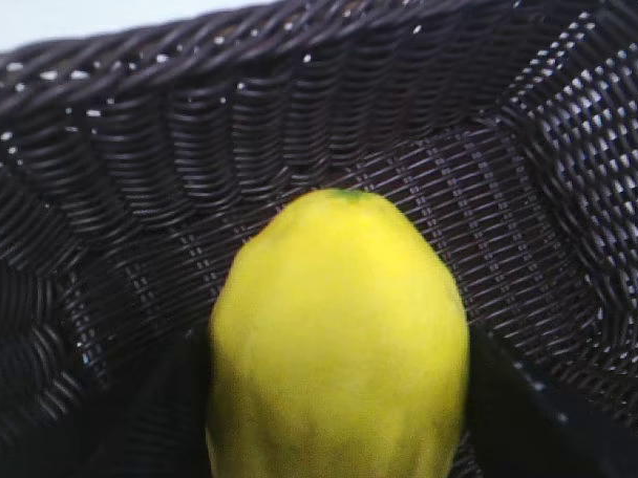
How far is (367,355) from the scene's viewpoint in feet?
0.319

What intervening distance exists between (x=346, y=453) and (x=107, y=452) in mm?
44

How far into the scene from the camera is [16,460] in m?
0.069

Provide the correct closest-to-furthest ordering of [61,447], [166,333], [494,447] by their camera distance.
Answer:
[61,447], [494,447], [166,333]

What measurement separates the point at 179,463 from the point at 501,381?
64 millimetres

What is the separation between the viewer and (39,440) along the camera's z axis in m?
0.075

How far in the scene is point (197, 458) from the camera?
4.39 inches

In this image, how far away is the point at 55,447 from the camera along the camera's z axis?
0.073 meters

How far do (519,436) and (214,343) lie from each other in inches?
2.47

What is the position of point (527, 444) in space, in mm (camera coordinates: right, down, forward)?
(35, 35, 88)

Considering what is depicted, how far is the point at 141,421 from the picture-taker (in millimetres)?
84

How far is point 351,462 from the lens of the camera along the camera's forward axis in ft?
0.319

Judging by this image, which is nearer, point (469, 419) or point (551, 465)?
point (551, 465)

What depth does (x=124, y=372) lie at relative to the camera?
0.633 feet

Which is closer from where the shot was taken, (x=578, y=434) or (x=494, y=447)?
(x=578, y=434)

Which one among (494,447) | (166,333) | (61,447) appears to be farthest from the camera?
(166,333)

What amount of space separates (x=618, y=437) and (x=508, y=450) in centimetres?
2.4

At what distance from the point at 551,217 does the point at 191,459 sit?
20.9 centimetres

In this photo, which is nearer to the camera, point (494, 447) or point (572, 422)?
point (572, 422)

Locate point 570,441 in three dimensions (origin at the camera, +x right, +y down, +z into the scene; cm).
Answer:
(3.6, 2.9, 7.4)

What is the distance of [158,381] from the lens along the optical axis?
0.093m

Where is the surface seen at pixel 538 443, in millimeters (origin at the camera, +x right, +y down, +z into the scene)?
(35, 33, 83)

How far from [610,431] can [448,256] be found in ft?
0.523
